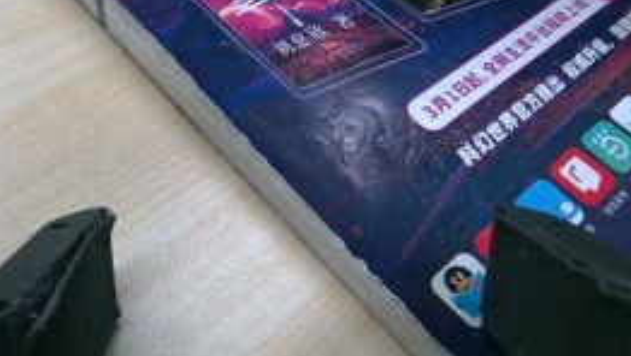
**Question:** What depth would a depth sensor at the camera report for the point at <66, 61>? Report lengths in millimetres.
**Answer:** 131 mm.

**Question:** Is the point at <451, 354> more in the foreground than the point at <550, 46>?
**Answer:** Yes.

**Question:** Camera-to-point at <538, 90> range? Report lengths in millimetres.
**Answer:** 144 mm.

